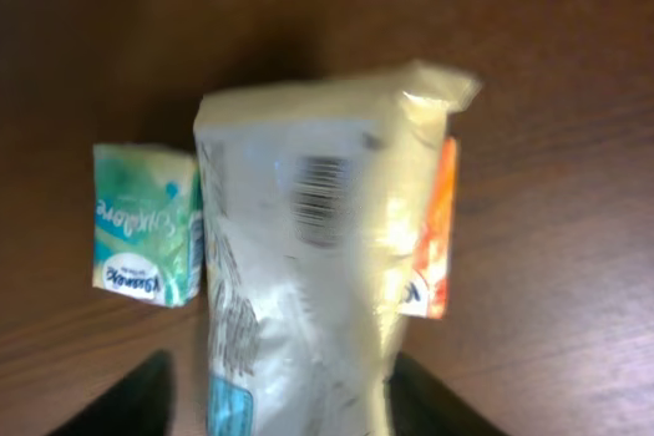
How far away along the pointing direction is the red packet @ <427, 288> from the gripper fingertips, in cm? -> 6.7 centimetres.
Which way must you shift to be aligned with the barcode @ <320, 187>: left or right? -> Right.
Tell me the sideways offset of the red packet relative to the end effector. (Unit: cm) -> Right: 6.0 centimetres.
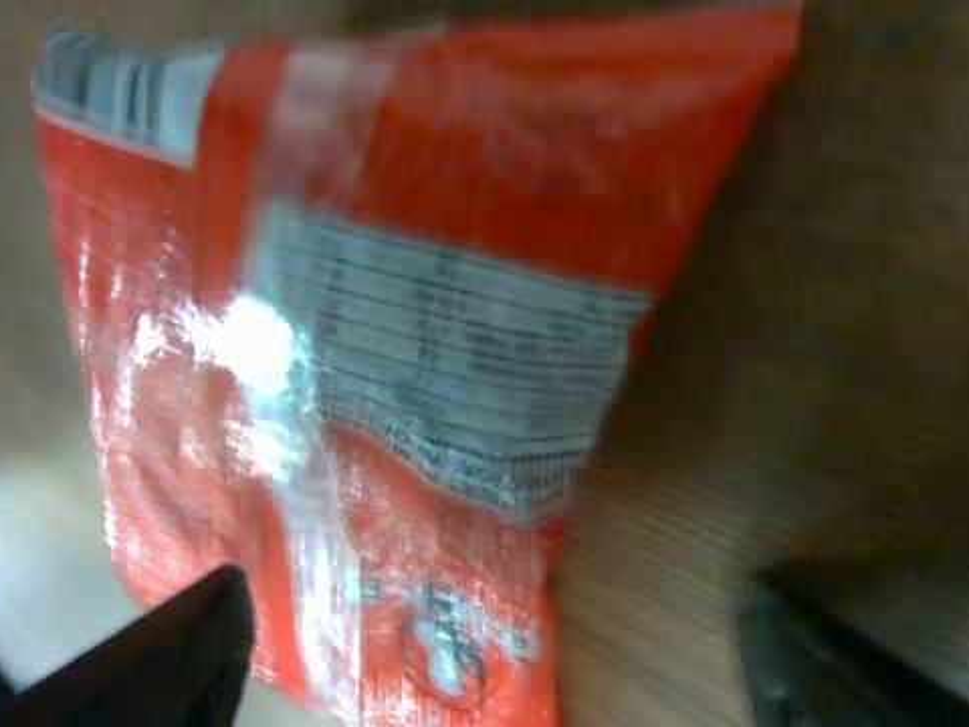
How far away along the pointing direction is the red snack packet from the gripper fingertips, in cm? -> 1.9 centimetres.
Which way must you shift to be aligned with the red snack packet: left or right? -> Left.
